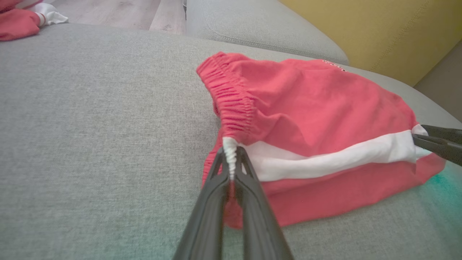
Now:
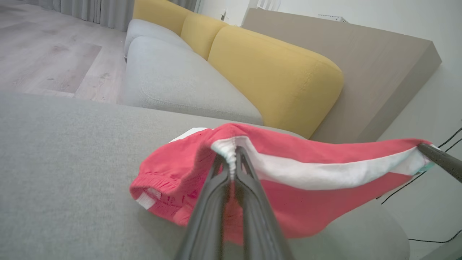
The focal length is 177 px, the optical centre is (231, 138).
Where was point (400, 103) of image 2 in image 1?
out of view
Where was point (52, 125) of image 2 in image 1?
[125, 47]
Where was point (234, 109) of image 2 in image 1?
[315, 47]
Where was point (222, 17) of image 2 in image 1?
out of view
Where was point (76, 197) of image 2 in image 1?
[159, 121]
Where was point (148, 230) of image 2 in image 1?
hidden
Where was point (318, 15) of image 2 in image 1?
out of view
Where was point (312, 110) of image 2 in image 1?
[424, 49]
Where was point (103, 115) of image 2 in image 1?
[175, 41]
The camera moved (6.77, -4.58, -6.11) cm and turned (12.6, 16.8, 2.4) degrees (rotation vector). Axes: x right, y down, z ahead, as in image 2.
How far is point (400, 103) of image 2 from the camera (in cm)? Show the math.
In image 1: out of view, so can't triangulate
Depth by eye ≈ 75.4 cm
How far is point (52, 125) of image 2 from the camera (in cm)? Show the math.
In image 1: (125, 47)
Lens distortion: too large to triangulate
Depth by eye ≈ 25.8 cm
